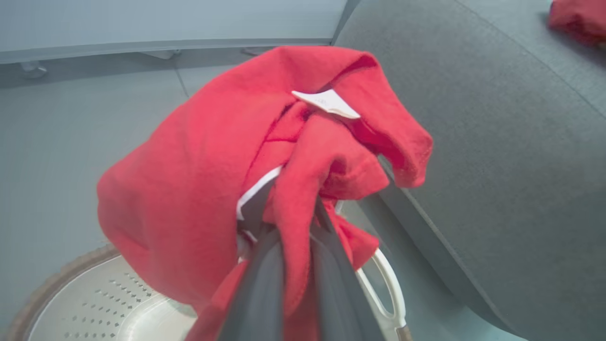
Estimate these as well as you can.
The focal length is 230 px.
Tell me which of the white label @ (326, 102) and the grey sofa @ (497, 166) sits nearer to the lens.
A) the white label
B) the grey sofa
A

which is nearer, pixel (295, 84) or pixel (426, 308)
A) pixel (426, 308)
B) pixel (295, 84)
B

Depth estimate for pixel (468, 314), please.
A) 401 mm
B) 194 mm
A

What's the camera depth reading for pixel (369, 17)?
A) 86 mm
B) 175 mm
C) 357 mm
C

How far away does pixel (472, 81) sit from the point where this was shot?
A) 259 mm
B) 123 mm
A

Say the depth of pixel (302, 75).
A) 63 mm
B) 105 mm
B

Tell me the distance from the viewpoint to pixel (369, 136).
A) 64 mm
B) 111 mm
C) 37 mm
B

